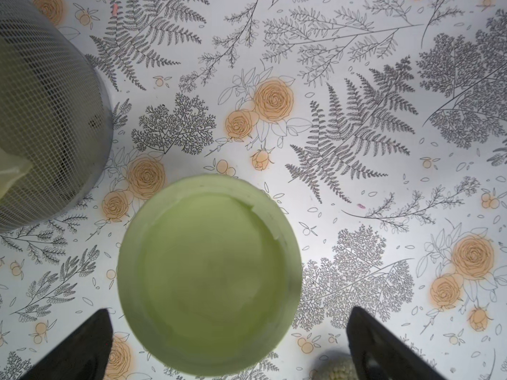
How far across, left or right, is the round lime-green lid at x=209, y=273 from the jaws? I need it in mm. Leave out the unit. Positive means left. 8
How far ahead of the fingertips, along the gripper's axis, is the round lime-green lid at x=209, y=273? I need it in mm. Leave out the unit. 16
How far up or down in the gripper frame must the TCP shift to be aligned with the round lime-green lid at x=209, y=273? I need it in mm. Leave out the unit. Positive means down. -6
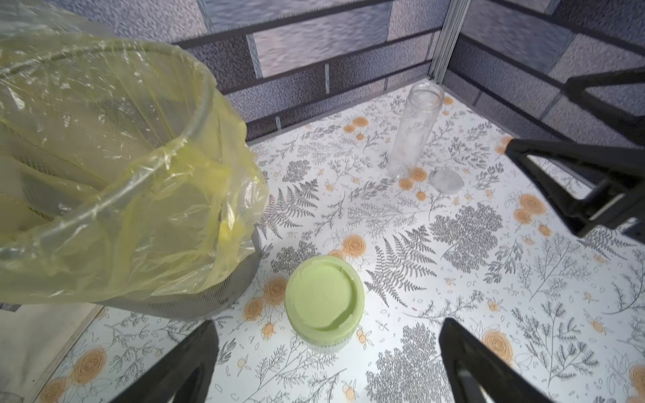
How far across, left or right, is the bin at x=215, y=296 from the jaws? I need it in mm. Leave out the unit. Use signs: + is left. 149
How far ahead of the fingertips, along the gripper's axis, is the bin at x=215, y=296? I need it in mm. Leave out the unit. 156
